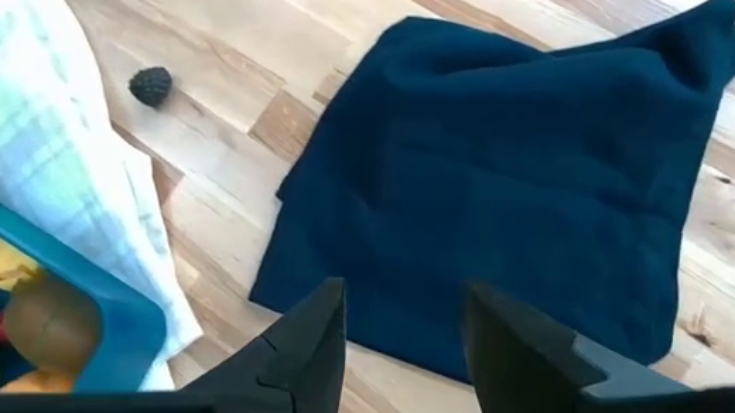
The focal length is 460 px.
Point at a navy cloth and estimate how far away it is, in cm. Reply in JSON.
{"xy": [512, 187], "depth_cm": 25.7}
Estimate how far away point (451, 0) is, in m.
0.298
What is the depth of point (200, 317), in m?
0.283
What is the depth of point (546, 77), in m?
0.247
